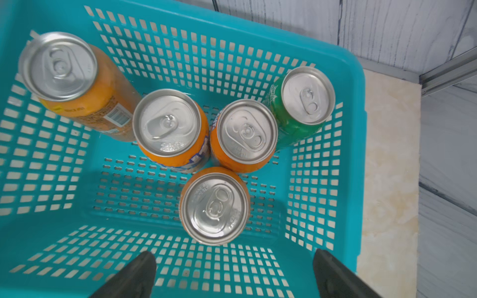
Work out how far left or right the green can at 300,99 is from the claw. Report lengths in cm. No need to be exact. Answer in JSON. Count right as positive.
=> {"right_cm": 6}
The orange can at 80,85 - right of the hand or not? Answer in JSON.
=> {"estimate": false}
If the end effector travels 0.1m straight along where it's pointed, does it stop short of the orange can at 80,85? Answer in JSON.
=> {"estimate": false}
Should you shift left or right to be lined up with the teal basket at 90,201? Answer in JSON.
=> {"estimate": "left"}
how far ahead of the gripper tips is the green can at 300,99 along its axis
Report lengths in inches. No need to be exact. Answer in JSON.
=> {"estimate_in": 4}
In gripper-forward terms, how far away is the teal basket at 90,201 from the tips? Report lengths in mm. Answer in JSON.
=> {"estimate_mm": 114}
